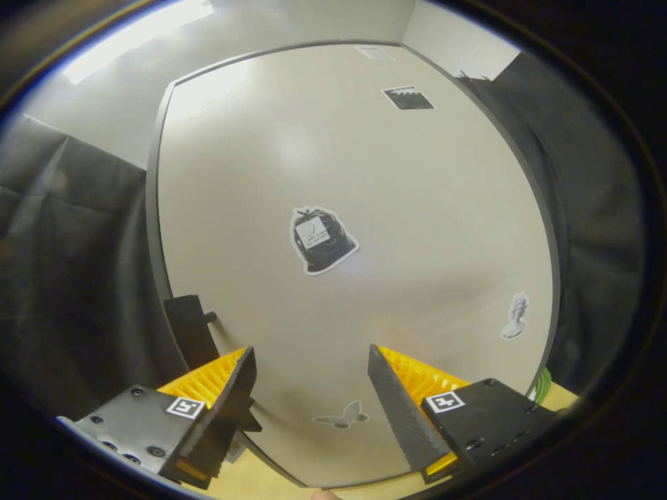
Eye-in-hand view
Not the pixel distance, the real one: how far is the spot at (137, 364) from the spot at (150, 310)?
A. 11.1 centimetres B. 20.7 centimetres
B.
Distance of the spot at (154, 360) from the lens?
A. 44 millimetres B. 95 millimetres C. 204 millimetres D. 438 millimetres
D.
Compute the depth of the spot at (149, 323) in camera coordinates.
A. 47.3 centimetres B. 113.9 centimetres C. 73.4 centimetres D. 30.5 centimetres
A.
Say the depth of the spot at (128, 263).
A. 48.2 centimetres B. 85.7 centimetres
A.
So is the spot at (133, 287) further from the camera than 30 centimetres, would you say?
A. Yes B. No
A.
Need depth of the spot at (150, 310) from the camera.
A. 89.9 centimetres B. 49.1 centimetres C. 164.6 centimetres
B.
